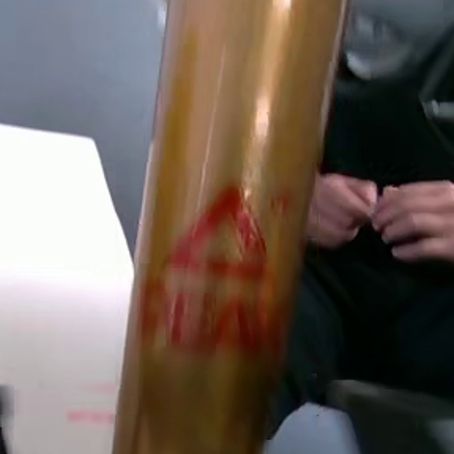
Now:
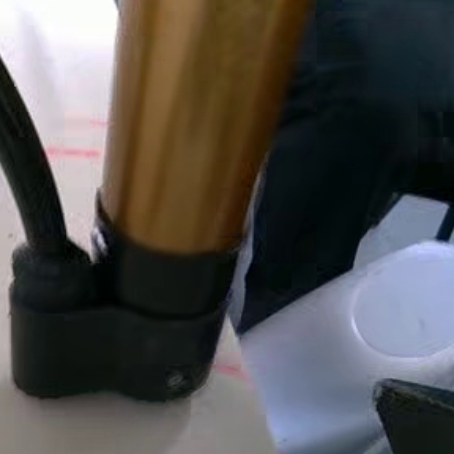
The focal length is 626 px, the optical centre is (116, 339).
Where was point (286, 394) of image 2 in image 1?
out of view
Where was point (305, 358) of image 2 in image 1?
out of view
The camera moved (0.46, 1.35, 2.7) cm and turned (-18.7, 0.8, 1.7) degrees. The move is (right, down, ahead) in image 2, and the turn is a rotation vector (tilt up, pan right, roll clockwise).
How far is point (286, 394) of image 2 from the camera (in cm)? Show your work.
Match in image 1: out of view, so can't triangulate
Depth ≈ 32.6 cm
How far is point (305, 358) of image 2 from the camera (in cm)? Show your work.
Match in image 1: out of view, so can't triangulate
Depth ≈ 32.6 cm
